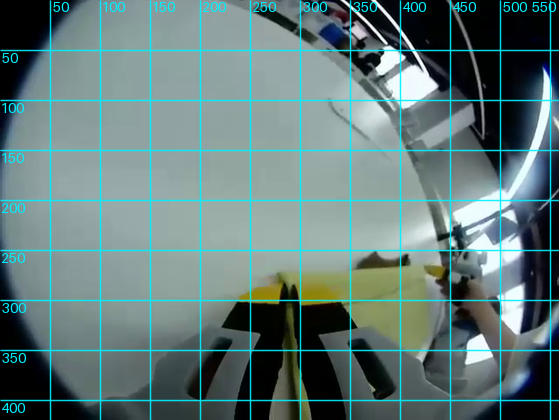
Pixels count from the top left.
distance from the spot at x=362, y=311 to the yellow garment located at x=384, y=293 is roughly 2 inches
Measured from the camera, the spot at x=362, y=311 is 6 inches away.
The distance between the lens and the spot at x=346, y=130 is 12 inches.
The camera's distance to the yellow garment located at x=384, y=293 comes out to 7 inches.
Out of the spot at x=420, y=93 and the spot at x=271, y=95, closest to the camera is the spot at x=271, y=95.
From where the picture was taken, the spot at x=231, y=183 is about 5 inches away.
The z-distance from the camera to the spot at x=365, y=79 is 74 inches.
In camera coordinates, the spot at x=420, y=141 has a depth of 112 inches.
